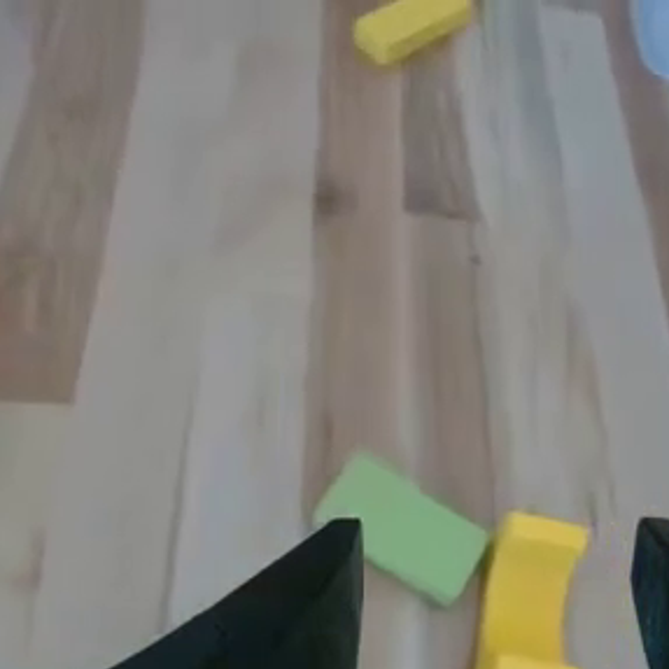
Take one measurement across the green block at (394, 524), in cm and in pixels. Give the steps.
True size ~ 6.1 cm
Opposite edges: (333, 483), (471, 575)
Apparent size = sqrt((471 - 333)**2 + (575 - 483)**2) = 166 px
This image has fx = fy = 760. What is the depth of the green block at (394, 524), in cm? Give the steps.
Depth = focal length * true size / apparent size = 760 * 6.1 / 166 = 27.9 cm
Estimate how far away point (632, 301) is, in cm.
37.6
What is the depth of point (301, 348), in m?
0.321
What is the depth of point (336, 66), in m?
0.405
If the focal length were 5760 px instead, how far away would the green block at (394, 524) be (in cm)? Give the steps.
Depth = focal length * true size / apparent size = 5760 * 6.1 / 166 = 211.7 cm
